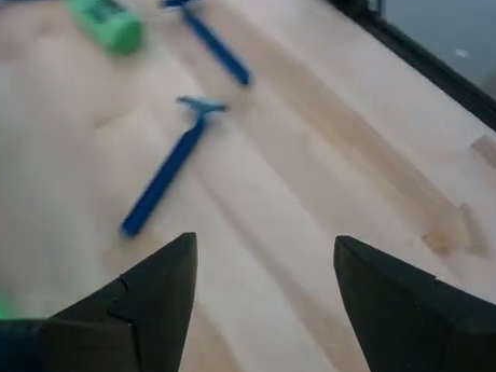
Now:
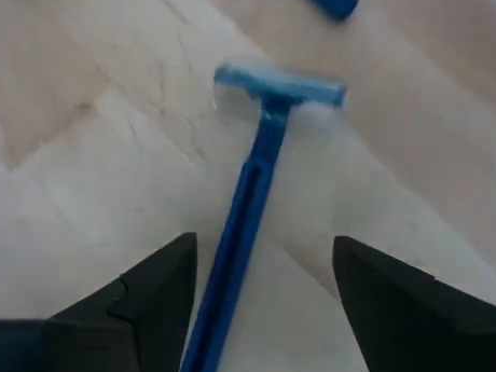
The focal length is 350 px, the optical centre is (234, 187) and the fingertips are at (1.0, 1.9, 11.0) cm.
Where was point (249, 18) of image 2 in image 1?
[199, 76]
